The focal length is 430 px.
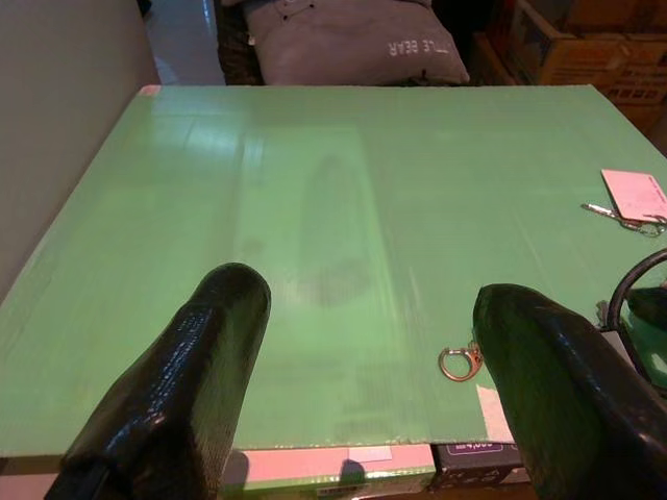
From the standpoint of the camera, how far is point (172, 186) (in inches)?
16.51

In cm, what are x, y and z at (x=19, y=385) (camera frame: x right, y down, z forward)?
(-20.6, 8.6, 27.7)

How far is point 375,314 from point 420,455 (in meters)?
0.102

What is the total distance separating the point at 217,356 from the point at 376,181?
37.6 cm

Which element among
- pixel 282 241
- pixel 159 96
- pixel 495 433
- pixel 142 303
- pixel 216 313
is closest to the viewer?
pixel 216 313

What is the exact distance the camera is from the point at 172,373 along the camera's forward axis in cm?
6.3

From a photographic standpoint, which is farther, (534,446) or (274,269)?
(274,269)

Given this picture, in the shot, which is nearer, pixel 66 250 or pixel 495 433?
pixel 495 433

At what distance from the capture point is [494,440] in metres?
0.265

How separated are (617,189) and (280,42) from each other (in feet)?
1.967

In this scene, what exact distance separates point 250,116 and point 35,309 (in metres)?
0.312

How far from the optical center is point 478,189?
42.9cm

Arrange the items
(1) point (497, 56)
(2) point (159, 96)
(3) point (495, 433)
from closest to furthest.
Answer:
(3) point (495, 433) < (2) point (159, 96) < (1) point (497, 56)

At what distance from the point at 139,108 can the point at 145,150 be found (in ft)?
0.309

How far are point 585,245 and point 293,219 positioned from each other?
0.260m

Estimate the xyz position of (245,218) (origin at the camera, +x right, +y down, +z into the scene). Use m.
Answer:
(-0.085, -0.031, 0.392)

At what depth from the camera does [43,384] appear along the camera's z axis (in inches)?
10.93

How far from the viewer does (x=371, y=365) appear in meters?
0.294

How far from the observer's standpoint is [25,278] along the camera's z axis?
33.6cm

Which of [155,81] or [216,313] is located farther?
[155,81]

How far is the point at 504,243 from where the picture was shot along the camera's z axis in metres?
0.377

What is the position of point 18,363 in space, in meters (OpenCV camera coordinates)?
(-0.215, 0.074, 0.288)

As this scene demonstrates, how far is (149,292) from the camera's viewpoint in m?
0.331
